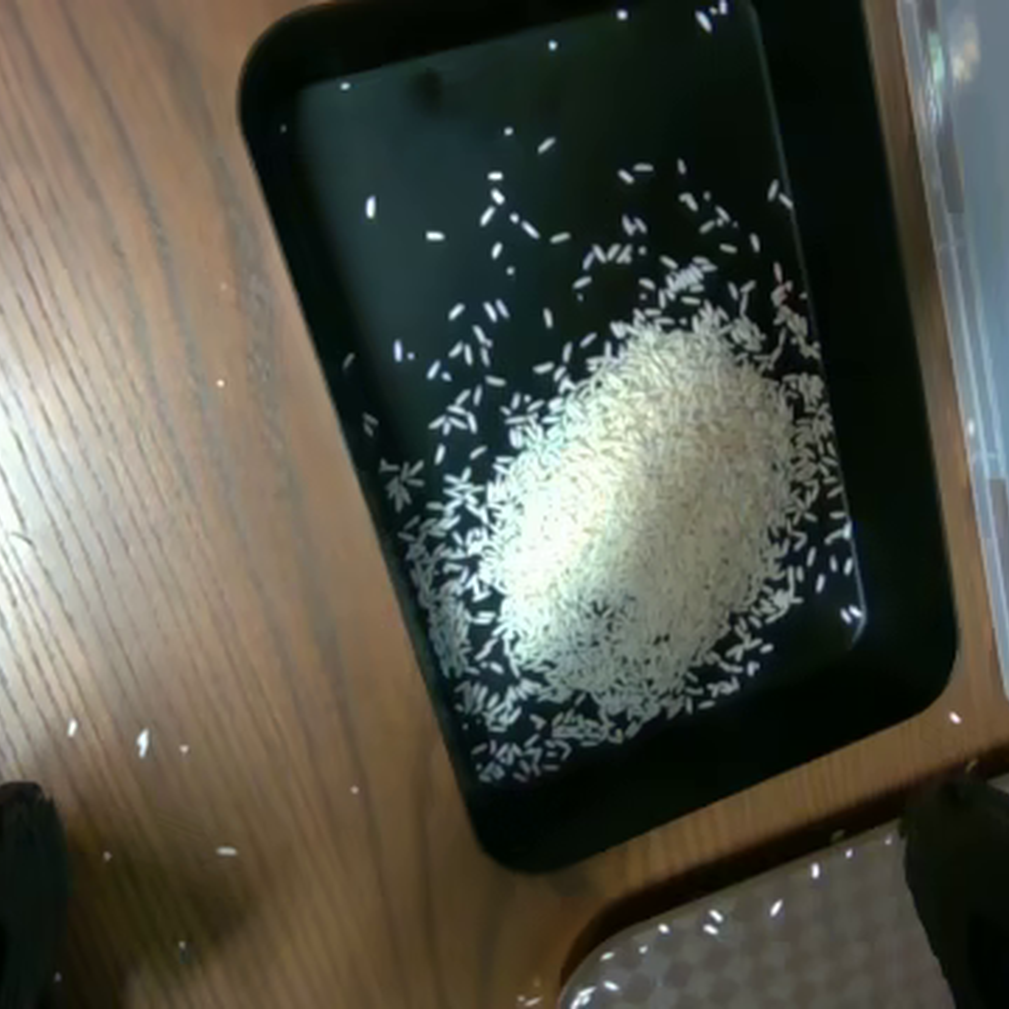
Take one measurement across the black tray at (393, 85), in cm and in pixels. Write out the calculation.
Actual size ≈ 18.9 cm
Edges: (356, 463), (902, 283)
Size in pixels = √((902 − 356)² + (463 − 283)²) = 575 px
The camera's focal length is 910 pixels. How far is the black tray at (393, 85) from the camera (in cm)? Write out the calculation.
Depth = focal length × actual size / size in pixels = 910 × 18.9 / 575 = 29.9 cm
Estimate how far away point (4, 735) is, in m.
0.295
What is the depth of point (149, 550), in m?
0.294
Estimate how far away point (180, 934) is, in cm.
32.3
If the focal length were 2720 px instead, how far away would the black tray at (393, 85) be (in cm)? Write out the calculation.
Depth = focal length × actual size / size in pixels = 2720 × 18.9 / 575 = 89.4 cm
